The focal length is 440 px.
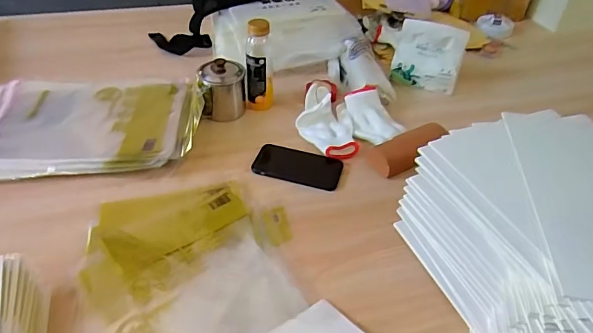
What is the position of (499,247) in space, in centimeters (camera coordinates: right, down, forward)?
(22.5, 8.9, 48.4)

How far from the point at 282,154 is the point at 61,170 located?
1.191ft

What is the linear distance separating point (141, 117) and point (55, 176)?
0.569ft

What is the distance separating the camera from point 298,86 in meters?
0.94

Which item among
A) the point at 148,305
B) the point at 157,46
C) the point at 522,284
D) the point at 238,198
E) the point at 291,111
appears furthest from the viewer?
the point at 157,46

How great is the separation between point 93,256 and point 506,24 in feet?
3.52

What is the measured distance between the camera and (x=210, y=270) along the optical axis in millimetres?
596

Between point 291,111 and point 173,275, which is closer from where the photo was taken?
point 173,275

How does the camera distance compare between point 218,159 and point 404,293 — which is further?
point 218,159

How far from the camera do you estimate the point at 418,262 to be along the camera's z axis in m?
0.62

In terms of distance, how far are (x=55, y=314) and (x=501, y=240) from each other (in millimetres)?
531

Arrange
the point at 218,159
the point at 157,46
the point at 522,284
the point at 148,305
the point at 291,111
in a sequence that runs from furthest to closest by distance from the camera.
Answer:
1. the point at 157,46
2. the point at 291,111
3. the point at 218,159
4. the point at 148,305
5. the point at 522,284

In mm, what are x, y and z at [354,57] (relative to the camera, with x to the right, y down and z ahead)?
(120, -227, 913)

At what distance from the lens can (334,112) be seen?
2.831ft

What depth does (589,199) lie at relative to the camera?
1.950 ft

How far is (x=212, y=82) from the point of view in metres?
0.81

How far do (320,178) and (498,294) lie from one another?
331mm

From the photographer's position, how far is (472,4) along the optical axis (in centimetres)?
113.3

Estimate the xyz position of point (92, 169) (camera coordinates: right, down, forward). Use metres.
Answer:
(-0.332, 0.004, 0.712)

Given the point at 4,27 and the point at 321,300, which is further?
the point at 4,27

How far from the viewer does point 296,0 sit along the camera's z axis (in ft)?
3.37

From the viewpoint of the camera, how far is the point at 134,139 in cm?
75.0

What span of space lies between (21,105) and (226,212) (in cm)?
46.2
